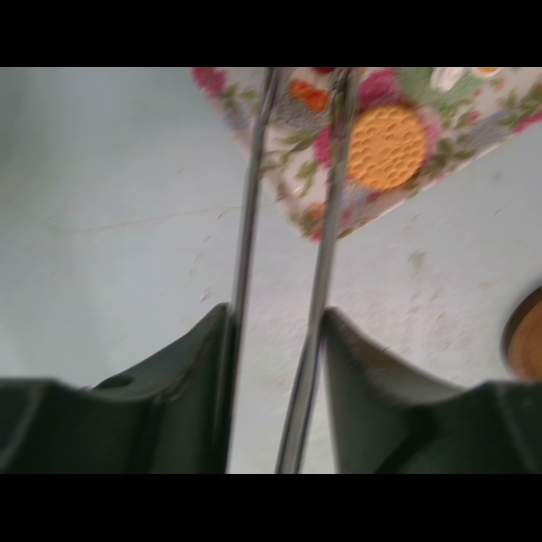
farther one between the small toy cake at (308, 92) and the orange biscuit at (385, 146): The orange biscuit.
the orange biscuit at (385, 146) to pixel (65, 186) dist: 201 mm.
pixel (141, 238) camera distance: 250 mm.
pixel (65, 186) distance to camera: 237 mm.
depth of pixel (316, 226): 234 mm.
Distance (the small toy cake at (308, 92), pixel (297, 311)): 151 mm.
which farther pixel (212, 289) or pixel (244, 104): Pixel (212, 289).
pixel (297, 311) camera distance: 269 mm.
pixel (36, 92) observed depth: 215 mm.
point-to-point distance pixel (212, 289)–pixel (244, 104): 124 mm.
